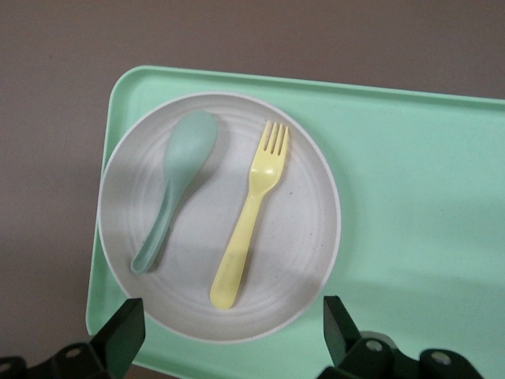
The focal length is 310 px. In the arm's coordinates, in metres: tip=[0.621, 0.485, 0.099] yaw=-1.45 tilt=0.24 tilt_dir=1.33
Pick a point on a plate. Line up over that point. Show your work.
Plate: at (293, 248)
Going straight down, the gripper lands at: (264, 259)
Gap right in the image ~ 0.024 m
Gap up in the image ~ 0.010 m
Image right, in the arm's axes = (cos(yaw), sin(yaw)) = (cos(-1.45), sin(-1.45)) = (0.121, -0.993)
Image up, in the arm's axes = (-sin(yaw), cos(yaw)) = (0.993, 0.121)
Move = gap right * image right + gap up * image up = 0.024 * (0.121, -0.993) + 0.010 * (0.993, 0.121) = (0.013, -0.023) m
Goal = tip + move = (0.621, 0.485) + (0.013, -0.023) = (0.634, 0.462) m
Distance to move = sqrt(0.013**2 + (-0.023)**2) = 0.026 m
Lined up before moving (within 0.02 m)? 0.026 >= 0.02, so no
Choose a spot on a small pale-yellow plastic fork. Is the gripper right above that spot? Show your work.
Small pale-yellow plastic fork: at (267, 166)
Going straight down, the gripper lands at: (264, 259)
Gap right in the image ~ 0.004 m
Gap up in the image ~ 0.077 m
Image right, in the arm's axes = (cos(yaw), sin(yaw)) = (cos(-1.45), sin(-1.45)) = (0.121, -0.993)
Image up, in the arm's axes = (-sin(yaw), cos(yaw)) = (0.993, 0.121)
Move = gap right * image right + gap up * image up = 0.004 * (0.121, -0.993) + 0.077 * (0.993, 0.121) = (0.077, 0.005) m
Goal = tip + move = (0.621, 0.485) + (0.077, 0.005) = (0.698, 0.490) m
Distance to move = sqrt(0.077**2 + 0.005**2) = 0.077 m
Lined up (within 0.02 m)? 0.077 >= 0.02, so no
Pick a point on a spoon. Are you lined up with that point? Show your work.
Spoon: at (192, 140)
Going straight down, the gripper lands at: (264, 259)
Gap right in the image ~ -0.051 m
Gap up in the image ~ 0.097 m
Image right, in the arm's axes = (cos(yaw), sin(yaw)) = (cos(-1.45), sin(-1.45)) = (0.121, -0.993)
Image up, in the arm's axes = (-sin(yaw), cos(yaw)) = (0.993, 0.121)
Move = gap right * image right + gap up * image up = -0.051 * (0.121, -0.993) + 0.097 * (0.993, 0.121) = (0.090, 0.062) m
Goal = tip + move = (0.621, 0.485) + (0.090, 0.062) = (0.711, 0.547) m
Distance to move = sqrt(0.090**2 + 0.062**2) = 0.109 m
Lined up (within 0.02 m)? 0.109 >= 0.02, so no
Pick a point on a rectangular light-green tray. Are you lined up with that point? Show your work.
Rectangular light-green tray: at (416, 158)
Going straight down, the gripper lands at: (264, 259)
Gap right in the image ~ 0.117 m
Gap up in the image ~ 0.081 m
Image right, in the arm's axes = (cos(yaw), sin(yaw)) = (cos(-1.45), sin(-1.45)) = (0.121, -0.993)
Image up, in the arm's axes = (-sin(yaw), cos(yaw)) = (0.993, 0.121)
Move = gap right * image right + gap up * image up = 0.117 * (0.121, -0.993) + 0.081 * (0.993, 0.121) = (0.095, -0.106) m
Goal = tip + move = (0.621, 0.485) + (0.095, -0.106) = (0.716, 0.379) m
Distance to move = sqrt(0.095**2 + (-0.106)**2) = 0.142 m
Lined up (within 0.02 m)? 0.142 >= 0.02, so no
